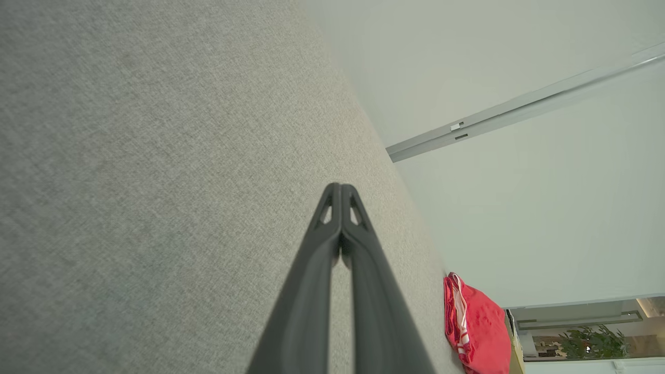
[request] Is point [79, 126] more remote from the camera than point [109, 14]?
[reply] No
[request] How far is point [198, 23] from me, looking through this camera?
[reply] 17.7 cm
[request] In three-dimensional space, how far apart are point [330, 64] and point [524, 135]?
[reply] 60.1 cm
[request] Would you say point [294, 218] or point [524, 135] is farther from the camera?
[reply] Point [524, 135]
[request] what's the real distance point [445, 175] to point [79, 126]
[reply] 81.5 cm
[request] If I'm looking through this camera, how far away is point [330, 64]?
[reply] 35.1 cm
[request] Please tell me the depth of point [445, 175] as seen from the camera.
[reply] 78.1 cm
